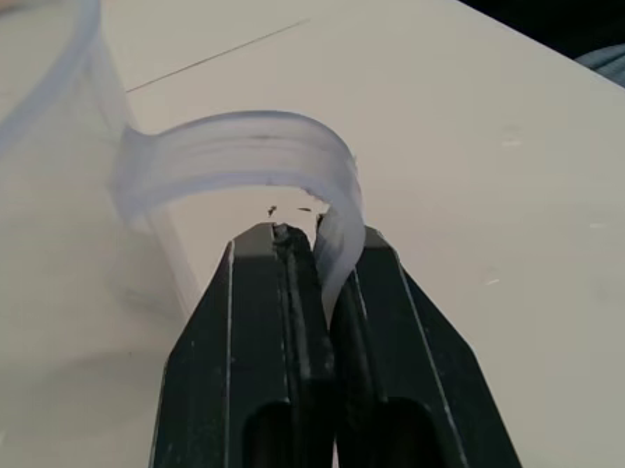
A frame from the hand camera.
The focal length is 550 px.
Depth of point x=299, y=14 from the viewer?
A: 20 cm
B: 32 cm
C: 12 cm
D: 50 cm
Answer:
B: 32 cm
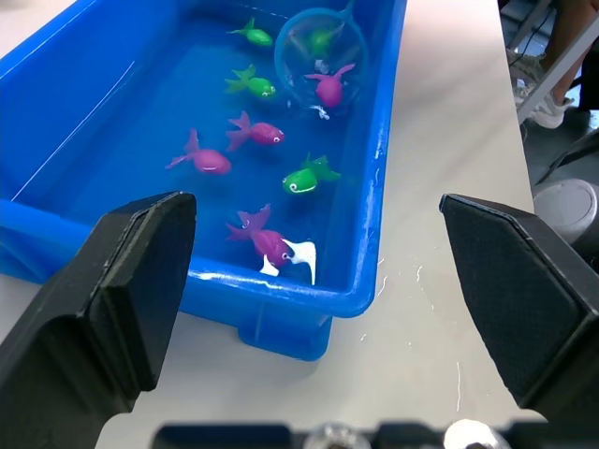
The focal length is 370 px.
Depth of point x=310, y=110 from the viewer?
A: 27 cm
B: 14 cm
C: 54 cm
D: 7 cm
Answer:
A: 27 cm
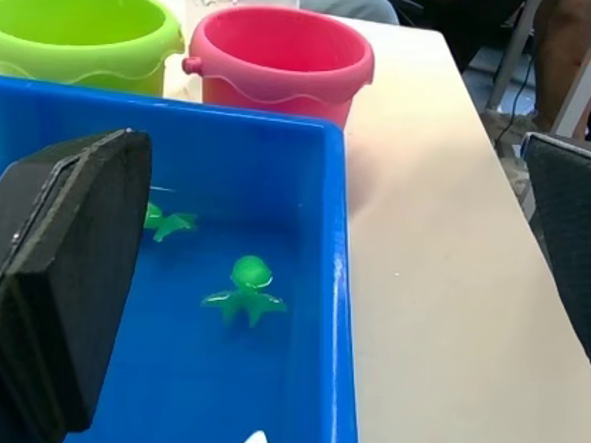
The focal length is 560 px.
Depth of point x=249, y=70 from the viewer?
A: 4 cm
B: 31 cm
C: 8 cm
D: 15 cm
Answer:
B: 31 cm
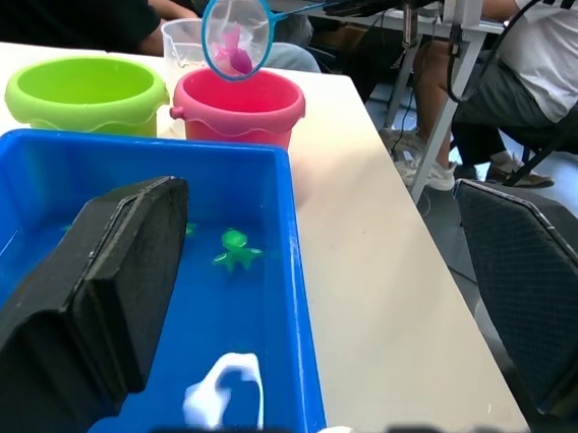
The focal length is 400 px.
Depth of point x=559, y=59 from the viewer?
A: 118 cm
B: 889 cm
C: 231 cm
D: 453 cm
Answer:
A: 118 cm
